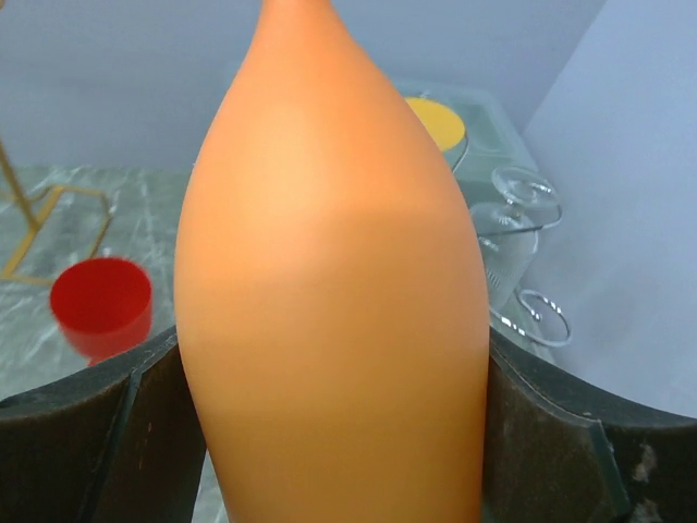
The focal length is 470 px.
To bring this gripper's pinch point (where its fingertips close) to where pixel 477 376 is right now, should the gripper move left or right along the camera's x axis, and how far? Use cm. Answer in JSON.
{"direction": "right", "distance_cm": 3.0}

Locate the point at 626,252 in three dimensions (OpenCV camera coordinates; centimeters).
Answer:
(37.3, -1.2, 62.3)

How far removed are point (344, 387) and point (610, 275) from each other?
26.56 inches

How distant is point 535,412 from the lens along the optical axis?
3.07 inches

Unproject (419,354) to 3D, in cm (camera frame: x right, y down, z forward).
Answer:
(1.3, 1.7, 8.6)

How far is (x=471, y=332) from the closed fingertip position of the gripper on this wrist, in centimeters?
6.2

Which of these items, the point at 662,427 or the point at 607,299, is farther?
the point at 607,299

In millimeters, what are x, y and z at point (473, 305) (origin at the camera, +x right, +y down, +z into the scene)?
(25, 9, 95)

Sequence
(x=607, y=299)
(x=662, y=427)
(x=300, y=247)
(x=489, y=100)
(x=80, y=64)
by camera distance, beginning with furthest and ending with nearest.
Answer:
(x=489, y=100) > (x=607, y=299) > (x=80, y=64) > (x=300, y=247) > (x=662, y=427)

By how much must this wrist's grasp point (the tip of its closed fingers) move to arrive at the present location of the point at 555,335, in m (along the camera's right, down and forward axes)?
(0.337, 0.100, 0.603)

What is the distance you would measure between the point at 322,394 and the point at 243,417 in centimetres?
1.7

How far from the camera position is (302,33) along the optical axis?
89mm

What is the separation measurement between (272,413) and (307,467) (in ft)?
0.042

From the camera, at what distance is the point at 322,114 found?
0.083m

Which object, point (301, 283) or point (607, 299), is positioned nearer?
point (301, 283)

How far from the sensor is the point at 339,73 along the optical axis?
87 mm

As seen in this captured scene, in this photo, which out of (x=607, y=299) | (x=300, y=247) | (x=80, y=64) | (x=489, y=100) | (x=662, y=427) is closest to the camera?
(x=662, y=427)

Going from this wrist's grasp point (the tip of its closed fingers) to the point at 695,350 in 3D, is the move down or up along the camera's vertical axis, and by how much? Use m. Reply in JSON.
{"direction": "down", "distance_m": 0.084}

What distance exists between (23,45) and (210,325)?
26.47 inches

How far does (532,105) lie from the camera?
2.538 ft

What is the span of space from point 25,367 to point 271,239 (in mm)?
578

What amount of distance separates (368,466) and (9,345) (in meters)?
0.595

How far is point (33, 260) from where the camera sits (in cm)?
60.4

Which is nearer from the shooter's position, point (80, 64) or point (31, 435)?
point (31, 435)

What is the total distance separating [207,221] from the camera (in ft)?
0.283

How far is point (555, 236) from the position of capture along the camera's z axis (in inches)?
29.52

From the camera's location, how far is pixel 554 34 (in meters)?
0.676
